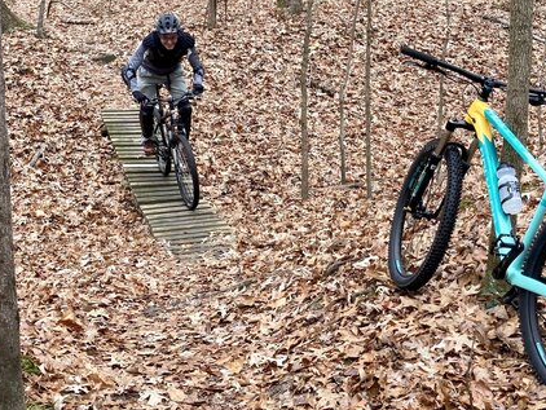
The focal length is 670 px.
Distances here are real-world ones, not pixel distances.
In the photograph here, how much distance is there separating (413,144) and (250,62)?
4115 millimetres

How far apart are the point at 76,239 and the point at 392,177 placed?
4677mm

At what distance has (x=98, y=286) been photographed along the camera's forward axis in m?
7.39

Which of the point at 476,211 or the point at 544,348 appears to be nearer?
the point at 544,348

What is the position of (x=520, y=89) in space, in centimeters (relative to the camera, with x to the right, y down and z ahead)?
(164, -77, 447)

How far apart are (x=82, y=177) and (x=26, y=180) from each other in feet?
2.57

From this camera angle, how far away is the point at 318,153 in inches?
444

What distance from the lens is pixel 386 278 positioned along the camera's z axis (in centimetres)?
575

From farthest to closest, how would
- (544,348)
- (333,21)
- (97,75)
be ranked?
(333,21), (97,75), (544,348)

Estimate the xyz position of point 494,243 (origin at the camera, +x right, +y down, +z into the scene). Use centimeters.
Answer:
(153, 26, 472)

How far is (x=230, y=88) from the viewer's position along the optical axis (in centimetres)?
1284

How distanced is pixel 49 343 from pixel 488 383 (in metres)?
3.52

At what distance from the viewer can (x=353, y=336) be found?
5185 mm

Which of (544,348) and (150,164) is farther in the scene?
(150,164)

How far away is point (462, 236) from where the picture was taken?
5.99 m

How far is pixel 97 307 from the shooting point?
6870 millimetres

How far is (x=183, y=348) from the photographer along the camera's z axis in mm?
6067

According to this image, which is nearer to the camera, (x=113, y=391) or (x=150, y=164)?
(x=113, y=391)

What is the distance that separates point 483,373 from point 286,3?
13.1 m

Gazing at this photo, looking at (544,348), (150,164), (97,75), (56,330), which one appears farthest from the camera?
(97,75)

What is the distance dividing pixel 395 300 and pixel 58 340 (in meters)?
2.88

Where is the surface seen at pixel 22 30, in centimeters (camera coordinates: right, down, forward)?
(-532, -371, 1394)

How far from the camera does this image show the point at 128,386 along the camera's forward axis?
5.32m
